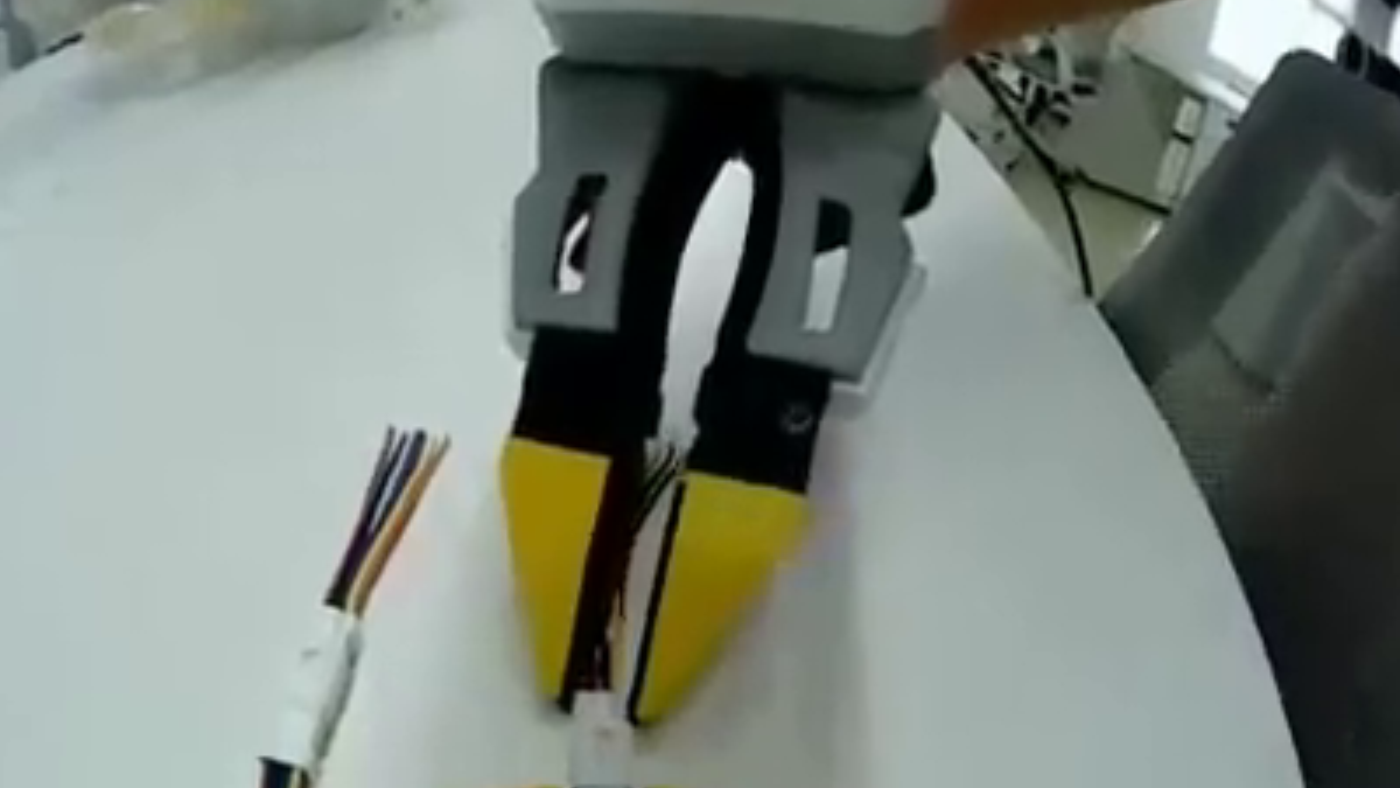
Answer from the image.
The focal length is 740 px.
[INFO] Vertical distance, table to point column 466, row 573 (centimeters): 0
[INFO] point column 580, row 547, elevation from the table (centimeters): 3
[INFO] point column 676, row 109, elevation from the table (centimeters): 9
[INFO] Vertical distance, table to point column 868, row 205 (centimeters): 8
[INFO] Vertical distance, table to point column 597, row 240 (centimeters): 7
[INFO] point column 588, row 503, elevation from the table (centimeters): 4
